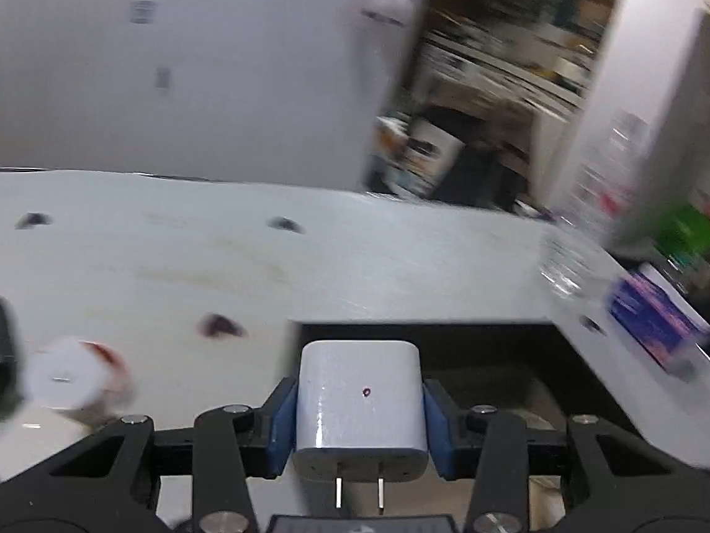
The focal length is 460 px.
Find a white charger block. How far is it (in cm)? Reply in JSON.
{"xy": [360, 401], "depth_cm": 12.2}
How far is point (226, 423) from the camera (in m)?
0.095
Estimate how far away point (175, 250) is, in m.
0.382
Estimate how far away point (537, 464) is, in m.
0.089
